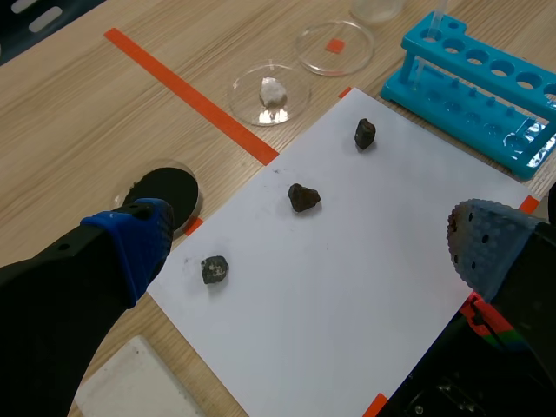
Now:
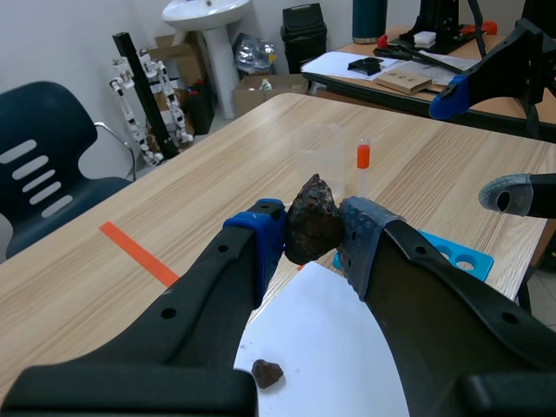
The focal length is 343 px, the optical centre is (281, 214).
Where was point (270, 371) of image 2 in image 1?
[308, 195]
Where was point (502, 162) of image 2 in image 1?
out of view
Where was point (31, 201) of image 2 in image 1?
[14, 9]
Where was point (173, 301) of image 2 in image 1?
on the gripper
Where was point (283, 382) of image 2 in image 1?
[319, 208]
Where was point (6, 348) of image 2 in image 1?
[25, 156]
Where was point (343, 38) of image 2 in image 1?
out of view
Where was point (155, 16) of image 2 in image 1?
out of view
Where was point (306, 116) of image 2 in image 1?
out of view
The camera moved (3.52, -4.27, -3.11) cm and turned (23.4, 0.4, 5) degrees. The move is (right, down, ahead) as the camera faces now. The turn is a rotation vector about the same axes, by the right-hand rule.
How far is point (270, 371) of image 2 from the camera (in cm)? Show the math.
Same point in image 1: (308, 195)
Lens distortion: small
Corrected for the turn = (308, 195) rotated by (-23.4, -0.4, -5) degrees = (312, 338)
Shift in x = 312 − 270 = 42 px
Pixels from centre = 312 − 281 = 31 px
Depth = (focal length × move right − pixels from centre × move ahead) ÷ shift = (343 × 3.52 − 31 × (-3.11)) ÷ 42 = (1207.36 − (-96.41)) ÷ 42 = 1303.77 ÷ 42 = 31.0 cm
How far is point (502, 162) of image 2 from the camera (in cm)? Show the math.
Same point in image 1: out of view, so can't triangulate
Estimated depth ≈ 52.2 cm
